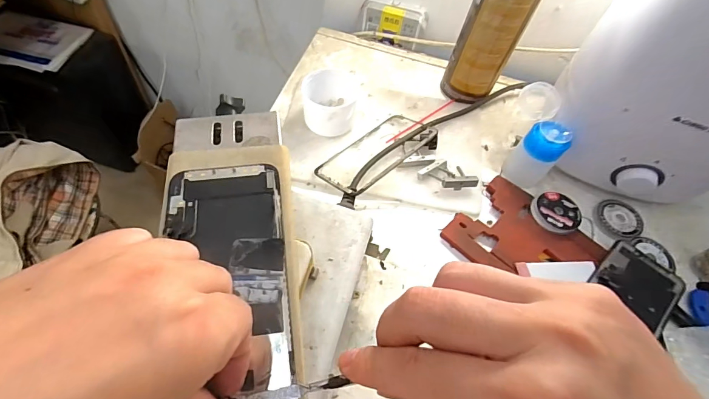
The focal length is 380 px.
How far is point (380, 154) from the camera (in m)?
0.432
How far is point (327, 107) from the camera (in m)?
0.439
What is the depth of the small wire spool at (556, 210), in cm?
41.1
